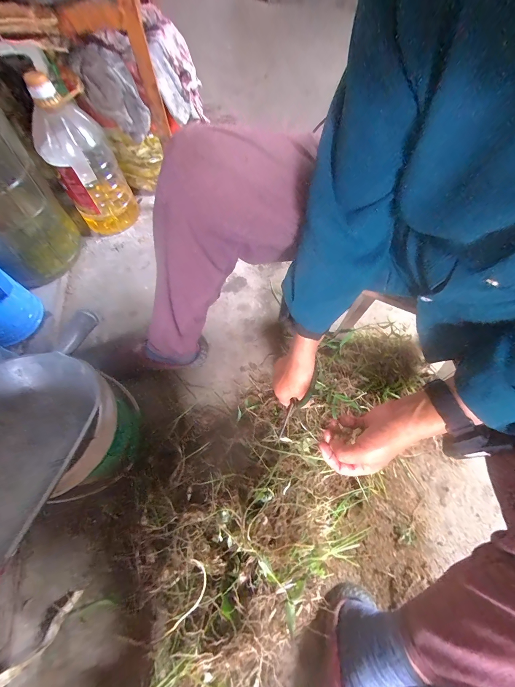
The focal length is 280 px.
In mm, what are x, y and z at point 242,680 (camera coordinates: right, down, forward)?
(-21, 486, 405)

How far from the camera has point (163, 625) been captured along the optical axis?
42.3cm

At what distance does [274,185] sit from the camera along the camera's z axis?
340mm

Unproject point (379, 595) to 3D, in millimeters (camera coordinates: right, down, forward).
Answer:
(215, 445, 497)

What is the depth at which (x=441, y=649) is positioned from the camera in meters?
0.318

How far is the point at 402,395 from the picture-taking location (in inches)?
23.65

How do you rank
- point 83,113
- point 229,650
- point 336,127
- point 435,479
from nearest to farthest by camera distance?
point 336,127, point 229,650, point 435,479, point 83,113

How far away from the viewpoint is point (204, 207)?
0.368 metres

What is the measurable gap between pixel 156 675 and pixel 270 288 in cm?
74.0

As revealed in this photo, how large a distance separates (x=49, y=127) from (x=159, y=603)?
1078 mm

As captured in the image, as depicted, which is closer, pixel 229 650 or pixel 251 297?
pixel 229 650

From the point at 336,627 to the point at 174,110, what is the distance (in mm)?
1168

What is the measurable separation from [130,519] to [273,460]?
0.925 ft

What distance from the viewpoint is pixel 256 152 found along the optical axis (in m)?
0.324

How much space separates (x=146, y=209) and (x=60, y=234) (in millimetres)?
289

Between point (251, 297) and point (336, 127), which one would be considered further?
point (251, 297)

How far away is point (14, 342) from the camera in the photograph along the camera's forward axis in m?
0.706

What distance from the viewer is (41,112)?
66.0cm

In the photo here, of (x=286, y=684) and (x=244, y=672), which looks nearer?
(x=244, y=672)

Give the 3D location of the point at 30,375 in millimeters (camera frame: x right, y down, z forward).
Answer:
(-380, 54, 470)

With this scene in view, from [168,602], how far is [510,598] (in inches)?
17.45

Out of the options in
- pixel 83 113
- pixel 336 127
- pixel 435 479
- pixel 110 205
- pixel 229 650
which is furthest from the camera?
pixel 110 205

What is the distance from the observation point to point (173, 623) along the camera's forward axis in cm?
41.5
